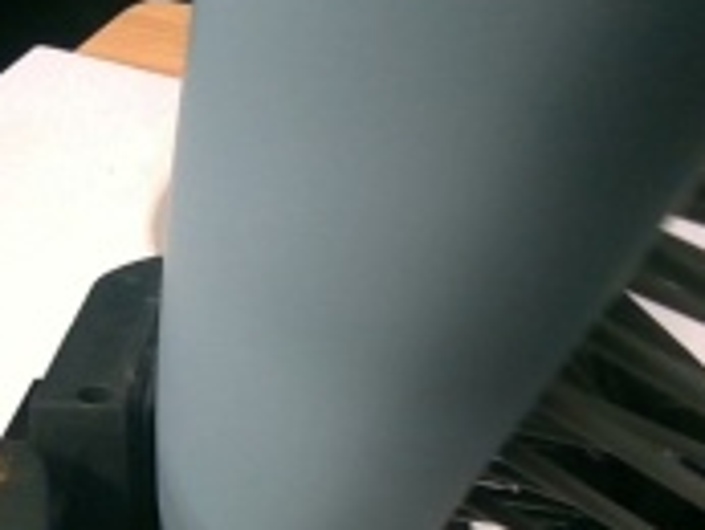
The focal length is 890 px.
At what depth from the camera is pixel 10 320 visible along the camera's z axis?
42.6cm

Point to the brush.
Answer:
(393, 185)

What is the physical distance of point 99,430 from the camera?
0.075m

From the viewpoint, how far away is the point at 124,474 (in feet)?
0.244

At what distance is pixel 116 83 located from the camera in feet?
1.854

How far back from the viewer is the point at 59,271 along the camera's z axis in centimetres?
44.4

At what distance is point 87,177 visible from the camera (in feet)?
1.635
